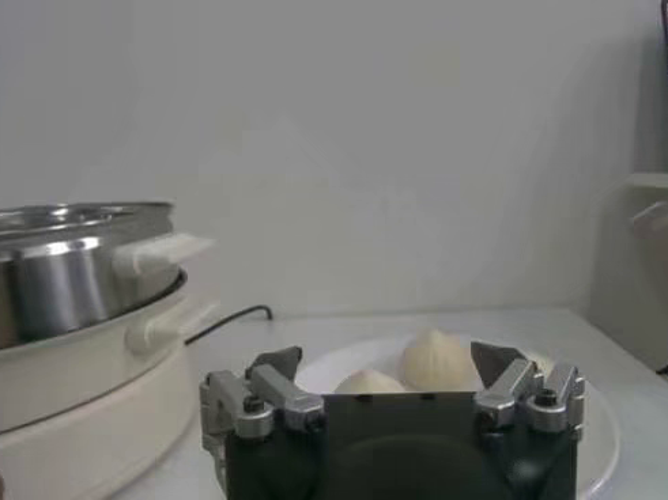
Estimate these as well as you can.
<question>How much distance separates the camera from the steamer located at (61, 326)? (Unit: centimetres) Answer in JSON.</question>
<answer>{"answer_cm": 31.4}</answer>
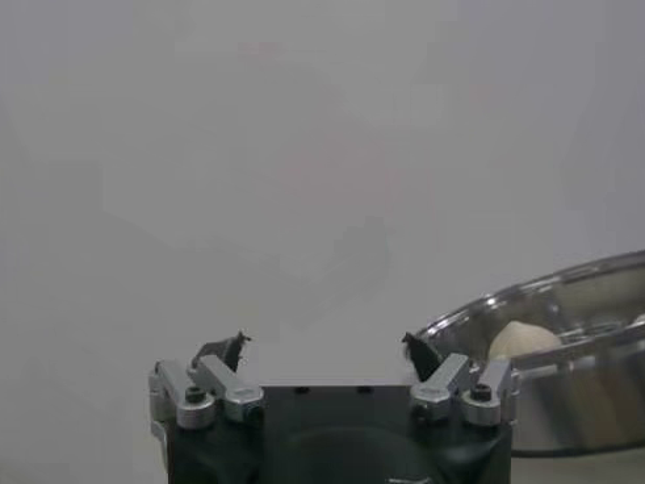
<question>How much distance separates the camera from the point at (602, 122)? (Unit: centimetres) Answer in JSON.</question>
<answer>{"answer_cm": 84.1}</answer>
